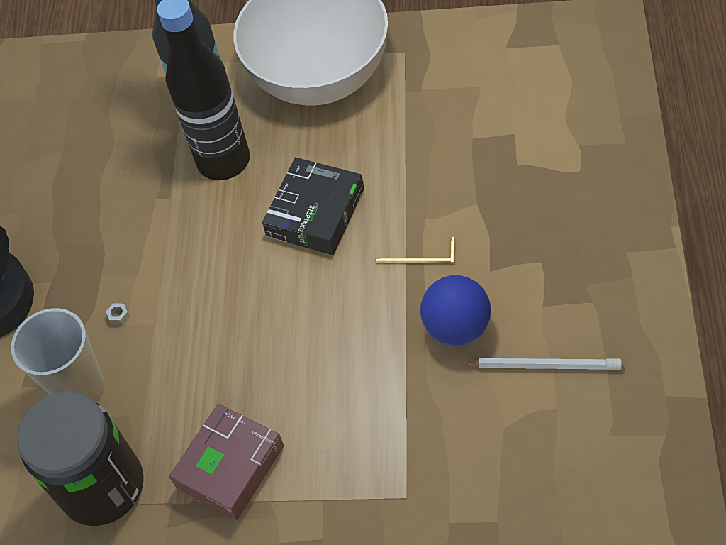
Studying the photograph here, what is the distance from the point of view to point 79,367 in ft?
3.563

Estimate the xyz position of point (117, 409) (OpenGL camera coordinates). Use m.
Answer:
(-0.238, -0.132, -1.150)

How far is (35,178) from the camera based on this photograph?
1.310 metres

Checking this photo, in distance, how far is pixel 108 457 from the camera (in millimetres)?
1010

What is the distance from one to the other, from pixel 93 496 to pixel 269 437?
16.3 cm

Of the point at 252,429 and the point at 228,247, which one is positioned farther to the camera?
the point at 228,247

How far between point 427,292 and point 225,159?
0.924 feet

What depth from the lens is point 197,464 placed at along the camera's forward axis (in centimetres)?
107.9

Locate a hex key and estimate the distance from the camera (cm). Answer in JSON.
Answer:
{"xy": [424, 260], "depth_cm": 119.8}

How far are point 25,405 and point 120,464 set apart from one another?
17.6 centimetres

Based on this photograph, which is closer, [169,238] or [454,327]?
[454,327]

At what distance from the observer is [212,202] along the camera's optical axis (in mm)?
1268

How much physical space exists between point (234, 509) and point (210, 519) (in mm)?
35

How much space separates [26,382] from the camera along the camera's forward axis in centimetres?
117.6

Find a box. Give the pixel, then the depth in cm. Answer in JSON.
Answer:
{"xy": [227, 461], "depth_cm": 107.7}

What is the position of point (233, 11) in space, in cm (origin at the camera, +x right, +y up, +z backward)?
(-28.5, 57.3, -261.6)

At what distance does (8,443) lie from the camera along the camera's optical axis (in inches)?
45.00

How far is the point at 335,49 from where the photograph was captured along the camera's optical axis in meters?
1.358

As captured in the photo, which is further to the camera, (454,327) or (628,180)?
(628,180)
